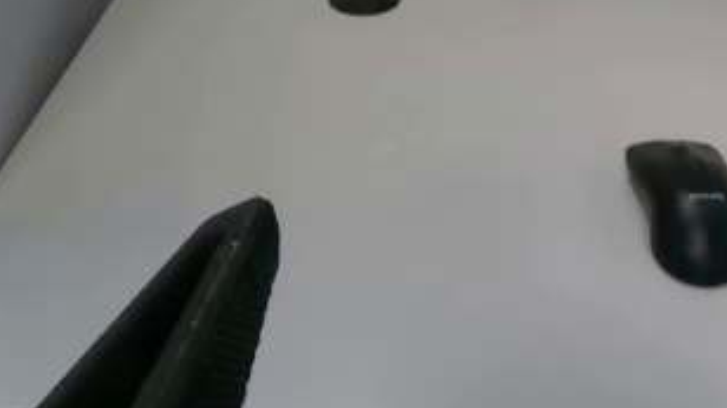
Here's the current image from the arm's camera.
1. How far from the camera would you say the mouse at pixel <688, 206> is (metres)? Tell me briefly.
Around 0.393m.
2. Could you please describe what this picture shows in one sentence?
A black computer mouse lies at the right of a plain, pale surface, with part of a dark object at the top edge and a black gripper finger reaching in from the lower left.
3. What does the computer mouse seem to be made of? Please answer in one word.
Plastic
